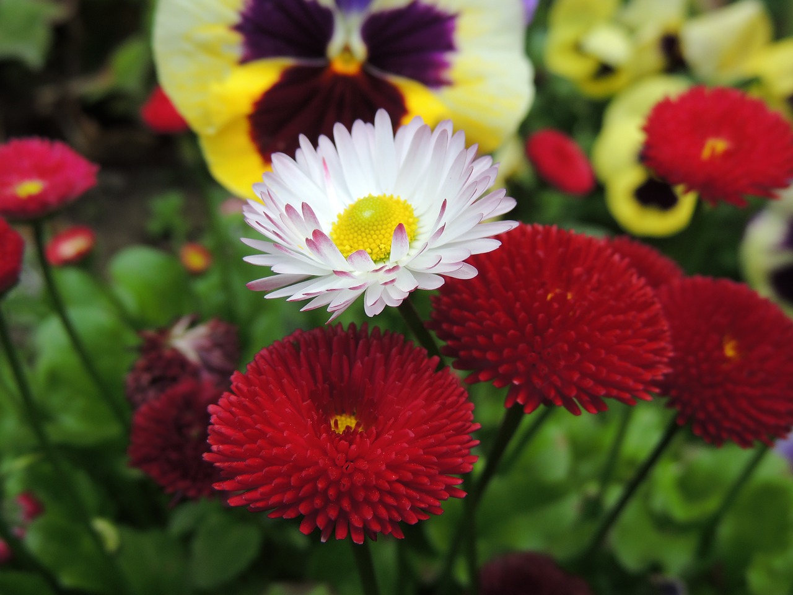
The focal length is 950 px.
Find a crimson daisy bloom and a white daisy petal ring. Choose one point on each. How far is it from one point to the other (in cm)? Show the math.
Crimson daisy bloom: pixel (343, 432), depth ≈ 14.1 cm
White daisy petal ring: pixel (373, 215), depth ≈ 15.0 cm
Difference in the image plane ≈ 3.3 cm
Depth difference = 15.0 − 14.1 = 0.9 cm
Total distance = √(difference in the image plane² + depth difference²) = √(3.3² + 0.9²) = 3.4 cm
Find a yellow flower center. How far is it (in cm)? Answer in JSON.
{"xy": [373, 225], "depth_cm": 14.9}
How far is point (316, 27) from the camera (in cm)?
21.0
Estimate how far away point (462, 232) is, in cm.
13.8
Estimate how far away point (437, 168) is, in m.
0.15
